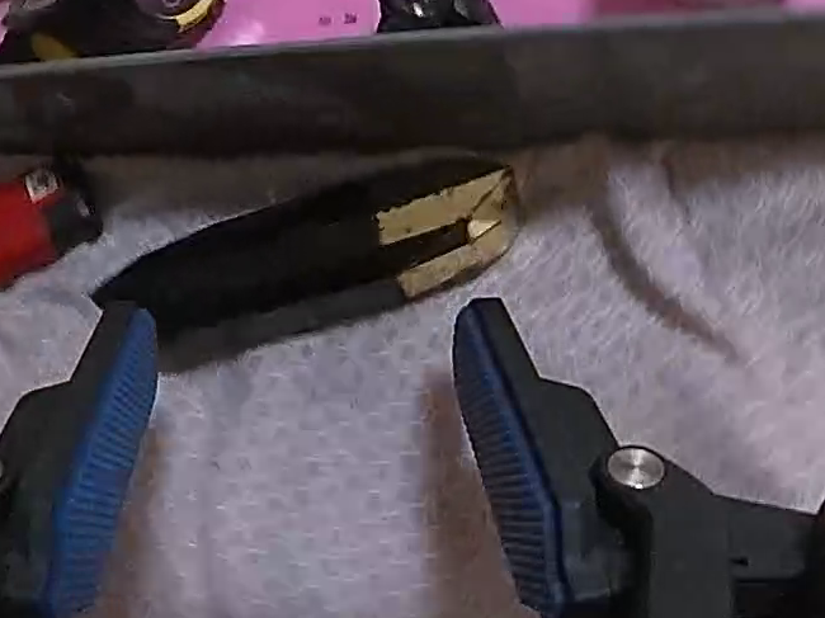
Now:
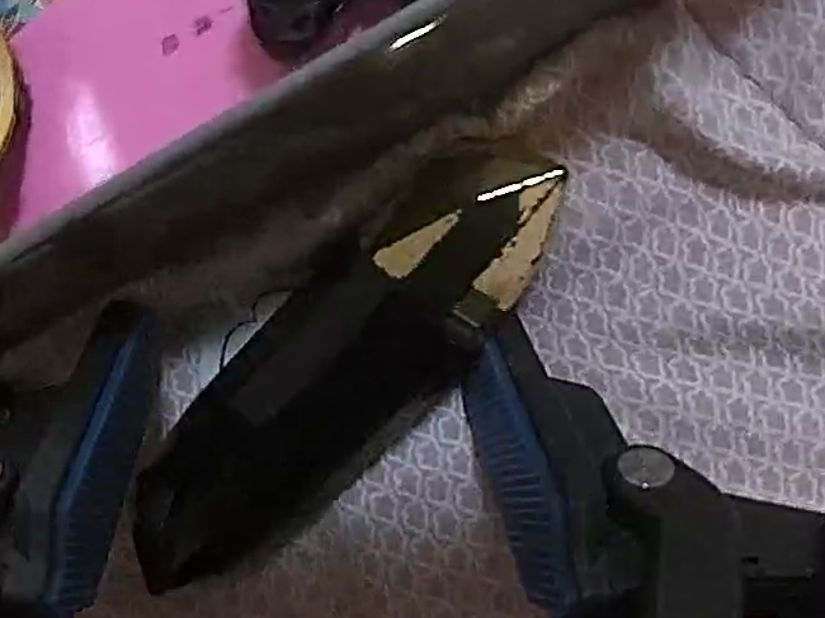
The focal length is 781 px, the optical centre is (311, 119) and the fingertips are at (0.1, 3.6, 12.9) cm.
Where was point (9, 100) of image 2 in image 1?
[208, 2]
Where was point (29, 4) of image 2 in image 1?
out of view
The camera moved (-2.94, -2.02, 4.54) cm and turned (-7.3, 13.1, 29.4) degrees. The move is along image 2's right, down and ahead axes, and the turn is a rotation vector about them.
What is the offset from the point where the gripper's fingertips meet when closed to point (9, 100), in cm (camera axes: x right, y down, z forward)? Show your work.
Same point in image 1: (208, 2)
Lens distortion: small
Without the rotation = (208, 2) rotated by (7.3, -13.1, -29.4) degrees = (-56, 11)
Parallax in y = 11 - 100 = -89 px
Pixels from centre = 11 - 119 = -108 px
Depth = (focal length * move down - pixels from centre * move ahead) / parallax = (781 * (-2.02) - (-108) * 4.54) / (-89) = (-1577.62 - (-490.32)) / (-89) = -1087.3 / (-89) = 12.2 cm
Right of the camera: about -5.0 cm
Down from the camera: about -0.3 cm
Offset = (right, down, depth) - fingertips = (-5.0, -0.3, 12.2) - (0.1, 3.6, 12.9) = (-5.1, -3.9, -0.7) cm
If I closed now, would that point be between the fingertips? no
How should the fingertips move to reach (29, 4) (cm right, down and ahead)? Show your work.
Same point in image 1: out of view, so can't triangulate
Depth: about 13.5 cm
Right of the camera: about -5.1 cm
Down from the camera: about -2.1 cm
Offset = (right, down, depth) - fingertips = (-5.1, -2.1, 13.5) - (0.1, 3.6, 12.9) = (-5.2, -5.7, 0.6) cm
If I closed now, would that point be between the fingertips? no
